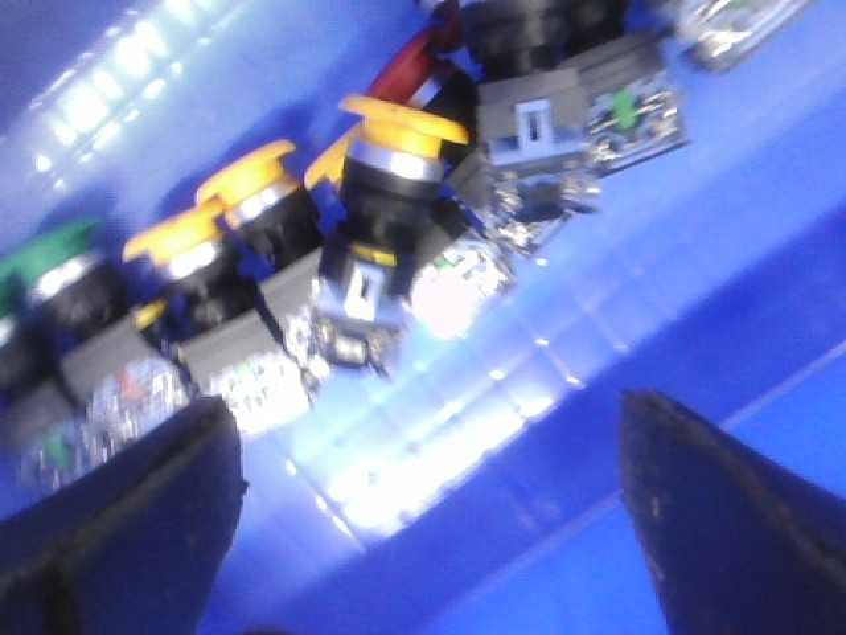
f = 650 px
Q: Scrolling through this picture from its upper end, which of the green button at x=46, y=258 or the red button at x=413, y=61 do you come across first?
1. the red button 2. the green button
A: 1
Q: For a narrow frame that holds only half the photo, left or right, which half should go in so the green button at x=46, y=258 is included?
1. right 2. left
A: 2
Q: Scanning the image column by column from left to right, which do you reach first, the red button at x=413, y=61 or the green button at x=46, y=258?
1. the green button 2. the red button
A: 1
